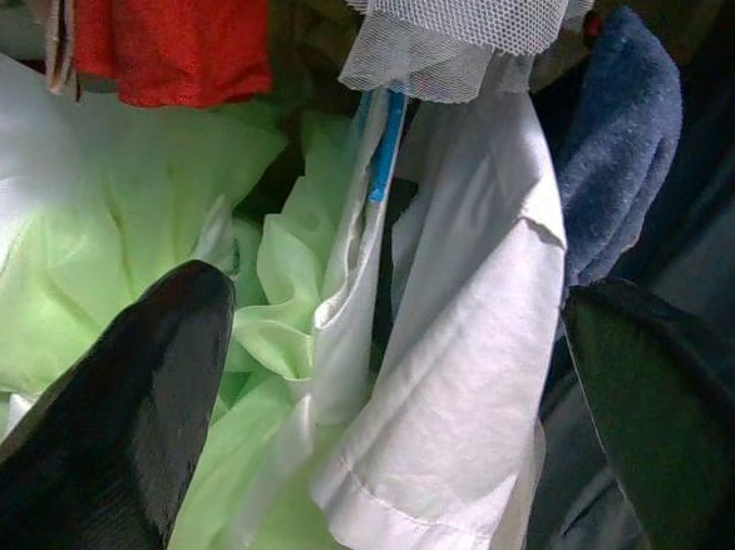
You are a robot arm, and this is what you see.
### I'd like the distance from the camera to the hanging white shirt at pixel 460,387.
20.3 centimeters.

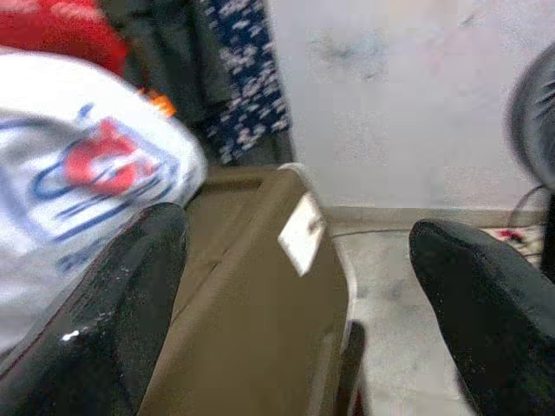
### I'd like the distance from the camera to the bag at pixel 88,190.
29.2 centimeters.

